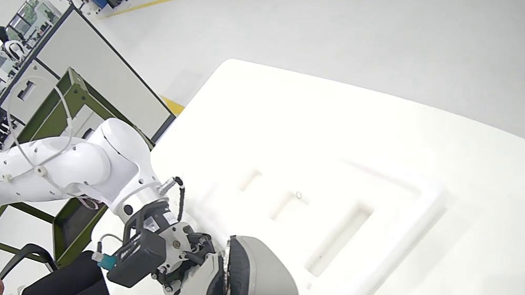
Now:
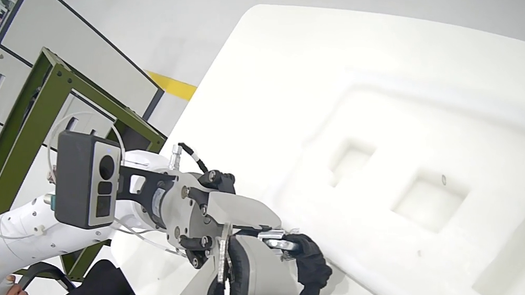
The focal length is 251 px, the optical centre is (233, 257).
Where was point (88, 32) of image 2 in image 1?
[115, 58]
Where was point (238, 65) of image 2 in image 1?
[208, 105]
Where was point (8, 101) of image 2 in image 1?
[33, 107]
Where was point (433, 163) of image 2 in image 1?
[300, 184]
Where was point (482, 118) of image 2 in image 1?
[339, 156]
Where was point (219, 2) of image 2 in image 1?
[234, 47]
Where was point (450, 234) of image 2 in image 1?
[298, 230]
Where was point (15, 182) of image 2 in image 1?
hidden
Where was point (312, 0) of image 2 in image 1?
[309, 56]
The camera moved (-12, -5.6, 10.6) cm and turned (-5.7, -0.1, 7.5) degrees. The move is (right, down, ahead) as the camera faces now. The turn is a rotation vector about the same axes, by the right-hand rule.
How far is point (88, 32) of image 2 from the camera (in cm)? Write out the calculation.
Same point in image 1: (115, 58)
Lens distortion: too large to triangulate
Estimated depth ≈ 132.0 cm
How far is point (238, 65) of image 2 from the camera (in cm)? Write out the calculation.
Same point in image 1: (208, 105)
Lens distortion: too large to triangulate
Estimated depth ≈ 44.8 cm
